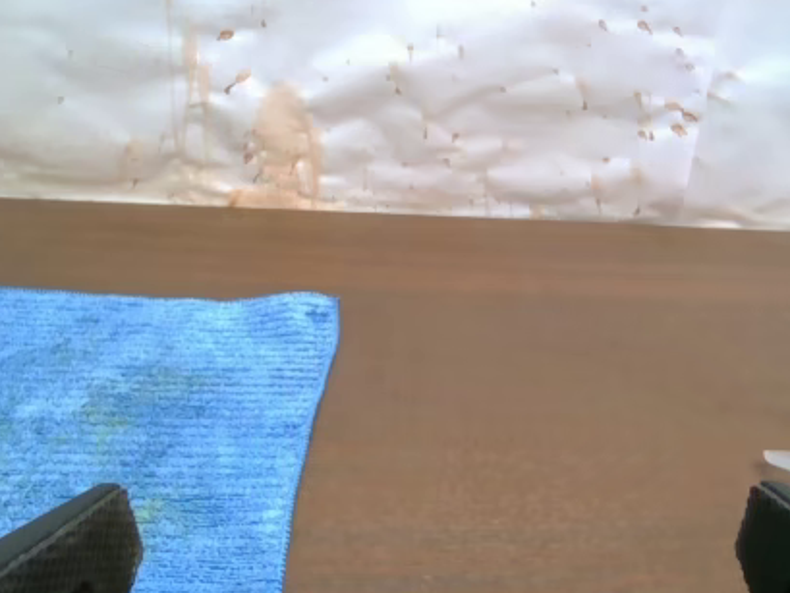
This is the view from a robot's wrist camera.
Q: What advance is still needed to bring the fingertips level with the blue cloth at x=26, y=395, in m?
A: about 0.208 m
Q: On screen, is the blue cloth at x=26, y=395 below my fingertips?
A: no
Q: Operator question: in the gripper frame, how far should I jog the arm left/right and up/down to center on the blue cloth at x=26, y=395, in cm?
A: 24.4 cm left / 13.9 cm down
